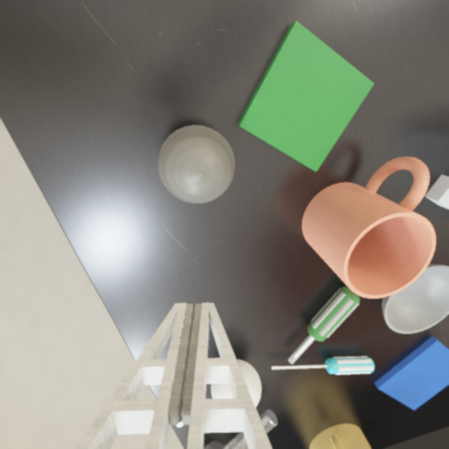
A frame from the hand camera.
The gripper-frame move from the fingertips to the screwdriver at pixel x=340, y=366 is 6.3 in right, 9.0 in down and 7.2 in forward.
In the gripper frame, the vertical correction needed to align with the bolt at pixel x=240, y=439 is 12.9 in down.
Relative to the end effector, the bowl at pixel x=419, y=301 falls on the right.
In the gripper's camera frame, the direction toward pixel x=295, y=26 is up.
